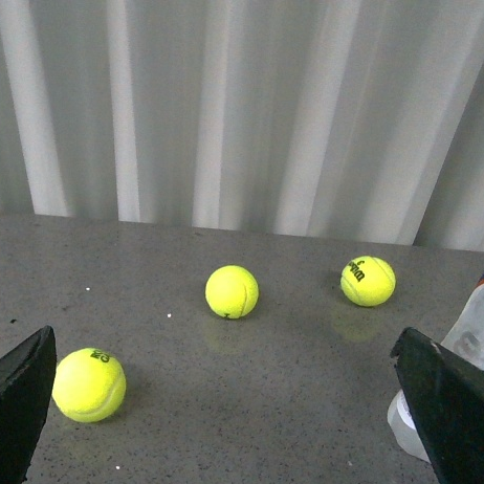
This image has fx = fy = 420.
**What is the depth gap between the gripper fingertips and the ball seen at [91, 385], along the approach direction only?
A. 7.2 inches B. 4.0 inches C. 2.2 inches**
A

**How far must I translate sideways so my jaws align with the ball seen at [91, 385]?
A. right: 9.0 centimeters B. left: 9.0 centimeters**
B

